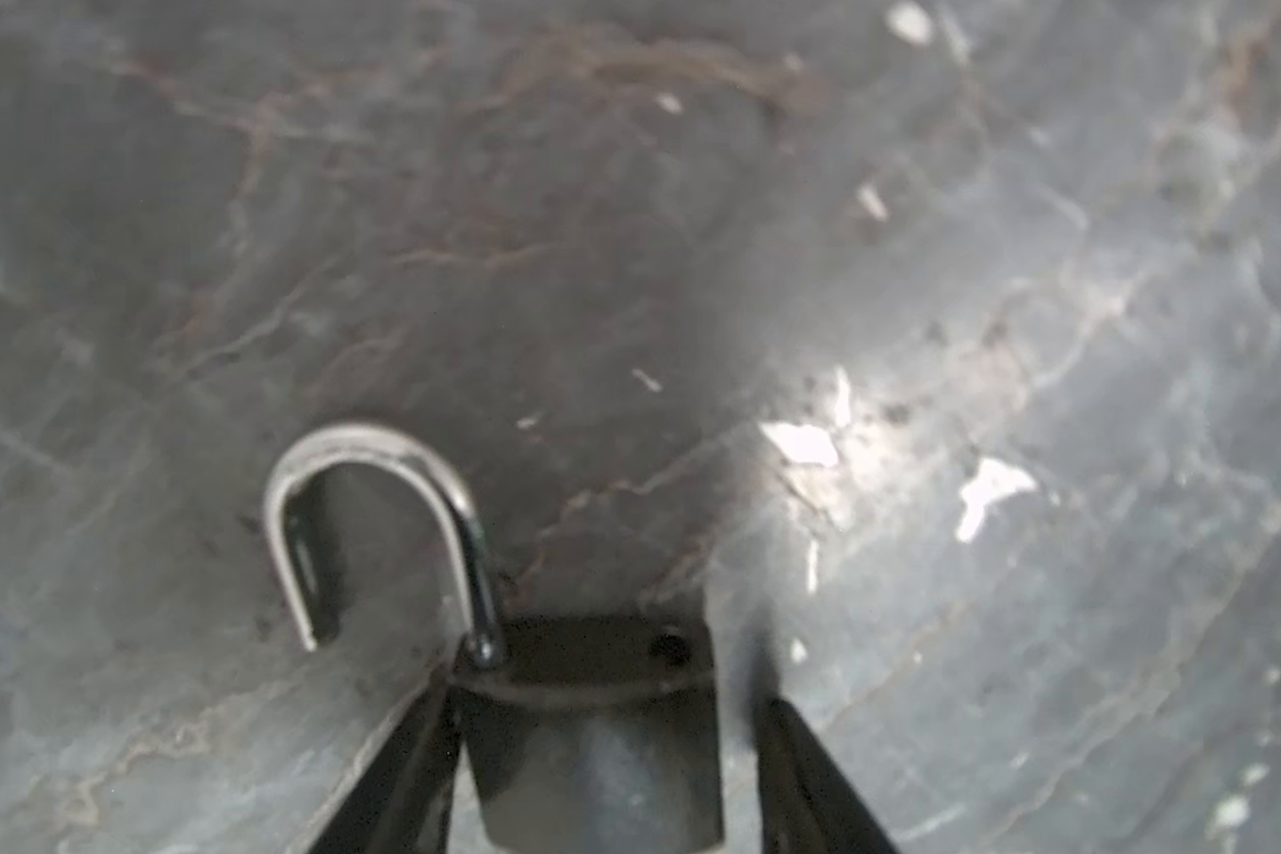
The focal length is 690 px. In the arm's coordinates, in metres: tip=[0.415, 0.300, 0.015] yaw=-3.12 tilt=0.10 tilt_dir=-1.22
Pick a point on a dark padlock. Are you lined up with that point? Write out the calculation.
Dark padlock: pixel (600, 743)
Going straight down, the gripper lands at: (597, 731)
Offset right in the picture: about 0.000 m
Offset up in the picture: about 0.011 m
Picture right, in the arm's axes = (cos(yaw), sin(yaw)) = (cos(-3.12), sin(-3.12)) = (-1.000, -0.022)
Picture up, in the arm's axes = (-sin(yaw), cos(yaw)) = (0.022, -1.000)
Move = offset right * picture right + offset up * picture up = 0.000 * (-1.000, -0.022) + 0.011 * (0.022, -1.000) = (0.000, -0.011) m
Goal = tip + move = (0.415, 0.300) + (0.000, -0.011) = (0.415, 0.289) m
Length of the move = sqrt(0.000^2 + (-0.011)^2) = 0.011 m
Lined up (within 0.02 m)? 0.011 < 0.02, so yes
